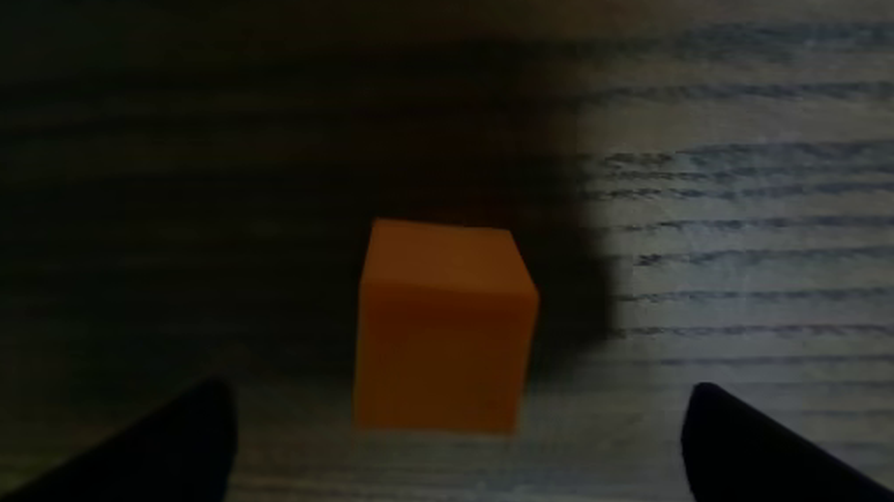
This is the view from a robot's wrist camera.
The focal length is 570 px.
| length (the orange cube seen at 450,295) (centimetres) | 3 |
| the orange cube seen at 450,295 observed depth (centimetres) | 8 |
